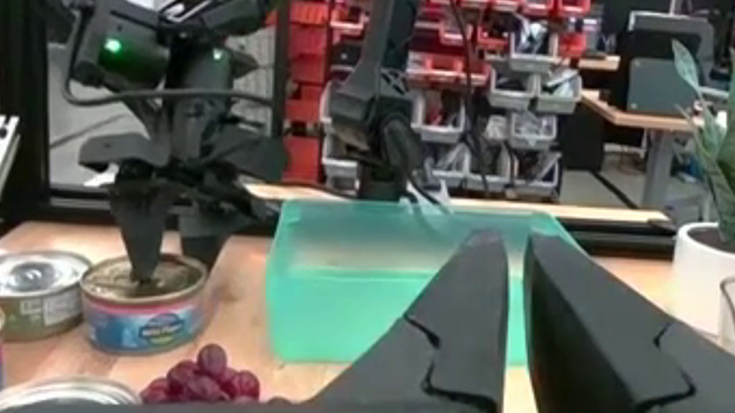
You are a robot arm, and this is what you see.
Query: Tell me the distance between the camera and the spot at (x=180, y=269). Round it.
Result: Roughly 56 centimeters.
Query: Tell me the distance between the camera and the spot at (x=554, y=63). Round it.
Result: Roughly 218 centimeters.
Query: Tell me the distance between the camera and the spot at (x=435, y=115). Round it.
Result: Roughly 237 centimeters.
